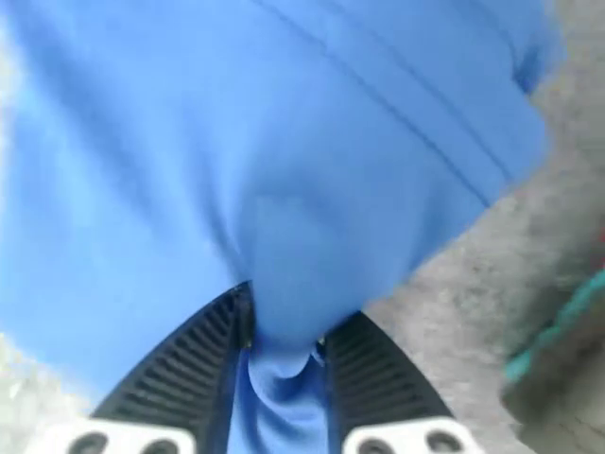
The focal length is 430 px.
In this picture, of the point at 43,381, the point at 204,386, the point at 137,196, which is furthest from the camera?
the point at 43,381

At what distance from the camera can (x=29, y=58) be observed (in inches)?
5.18

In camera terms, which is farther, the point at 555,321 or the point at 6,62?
the point at 555,321

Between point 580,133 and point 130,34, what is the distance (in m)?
0.14

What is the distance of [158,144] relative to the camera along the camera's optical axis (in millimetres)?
140

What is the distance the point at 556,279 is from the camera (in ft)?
0.53

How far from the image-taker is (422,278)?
0.16m

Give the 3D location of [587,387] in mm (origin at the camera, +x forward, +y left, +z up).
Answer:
(122, -79, -46)

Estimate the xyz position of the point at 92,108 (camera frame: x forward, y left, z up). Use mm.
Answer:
(137, 70, 38)

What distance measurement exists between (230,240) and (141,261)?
3.5 cm

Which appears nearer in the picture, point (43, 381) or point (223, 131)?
point (223, 131)

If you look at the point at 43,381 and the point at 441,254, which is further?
the point at 43,381

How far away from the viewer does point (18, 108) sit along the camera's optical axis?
13.7 centimetres

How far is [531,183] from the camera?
0.481 feet

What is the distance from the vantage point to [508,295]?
0.17m

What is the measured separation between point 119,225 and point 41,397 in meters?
0.11

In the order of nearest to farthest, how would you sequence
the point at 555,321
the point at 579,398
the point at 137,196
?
the point at 579,398 → the point at 137,196 → the point at 555,321

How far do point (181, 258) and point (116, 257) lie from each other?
0.02 meters

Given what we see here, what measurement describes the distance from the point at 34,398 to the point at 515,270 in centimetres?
21.8

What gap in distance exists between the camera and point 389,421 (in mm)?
81

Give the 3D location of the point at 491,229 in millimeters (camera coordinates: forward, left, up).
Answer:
(154, -65, -1)

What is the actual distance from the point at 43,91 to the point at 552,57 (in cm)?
15.7

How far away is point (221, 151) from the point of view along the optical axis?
138 mm
